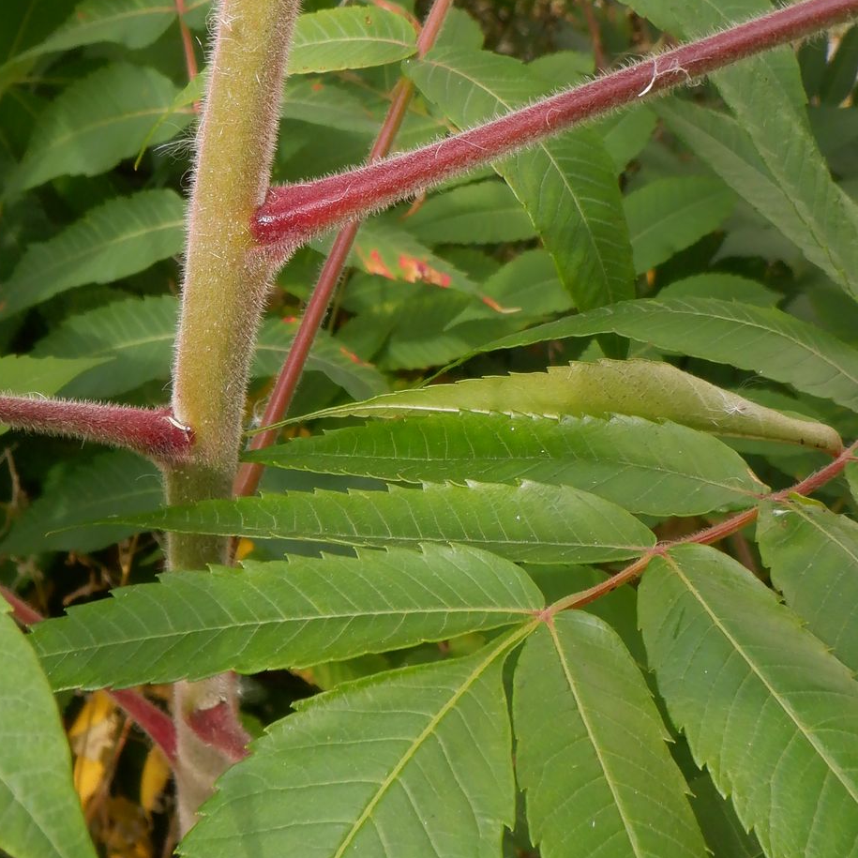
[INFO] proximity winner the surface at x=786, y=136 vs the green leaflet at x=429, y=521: The green leaflet at x=429, y=521
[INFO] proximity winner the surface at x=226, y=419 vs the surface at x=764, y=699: The surface at x=764, y=699
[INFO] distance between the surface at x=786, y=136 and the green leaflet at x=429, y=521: 0.11m
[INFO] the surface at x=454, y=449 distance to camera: 0.31m
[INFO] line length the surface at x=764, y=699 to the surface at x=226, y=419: 0.11m
